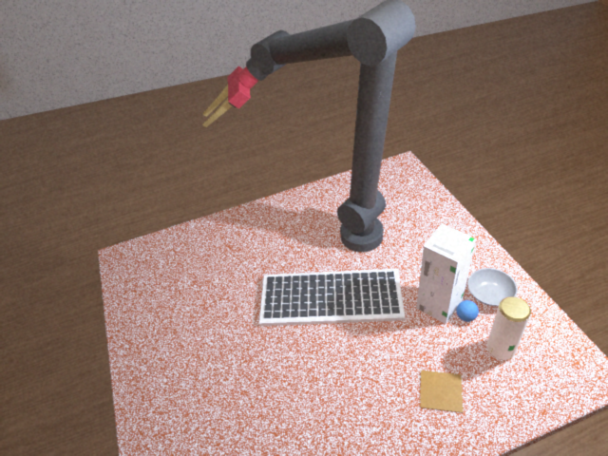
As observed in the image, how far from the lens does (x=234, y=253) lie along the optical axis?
1.190m

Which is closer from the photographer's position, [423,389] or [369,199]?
[423,389]

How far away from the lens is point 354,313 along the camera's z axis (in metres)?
1.015

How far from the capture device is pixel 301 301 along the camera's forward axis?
1.048 metres

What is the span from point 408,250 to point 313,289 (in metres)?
0.247

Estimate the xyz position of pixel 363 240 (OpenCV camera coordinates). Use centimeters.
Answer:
(13.7, 3.0, 113.2)

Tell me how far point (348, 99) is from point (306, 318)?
6.864 feet

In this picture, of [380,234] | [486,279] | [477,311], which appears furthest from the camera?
[380,234]

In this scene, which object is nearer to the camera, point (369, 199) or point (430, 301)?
point (430, 301)

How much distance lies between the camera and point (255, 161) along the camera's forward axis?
252.3 centimetres

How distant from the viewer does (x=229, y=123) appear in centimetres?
280.7

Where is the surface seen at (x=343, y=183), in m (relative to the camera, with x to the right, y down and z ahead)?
(0.107, -0.120, 1.336)

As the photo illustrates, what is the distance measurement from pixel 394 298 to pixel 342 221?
0.213m

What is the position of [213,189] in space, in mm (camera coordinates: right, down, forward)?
(-442, -187, 2395)

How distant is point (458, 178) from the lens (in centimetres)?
229.0

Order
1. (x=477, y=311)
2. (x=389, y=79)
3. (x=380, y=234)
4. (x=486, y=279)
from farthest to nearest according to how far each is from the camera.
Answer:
(x=380, y=234) → (x=486, y=279) → (x=477, y=311) → (x=389, y=79)

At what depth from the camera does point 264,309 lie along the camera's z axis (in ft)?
3.421

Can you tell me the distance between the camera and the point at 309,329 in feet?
3.338

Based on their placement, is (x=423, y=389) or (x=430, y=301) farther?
(x=430, y=301)

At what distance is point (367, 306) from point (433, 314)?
13.5 cm

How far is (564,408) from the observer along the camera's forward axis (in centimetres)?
85.4

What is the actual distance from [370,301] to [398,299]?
0.060 metres

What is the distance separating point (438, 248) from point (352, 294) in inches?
9.46
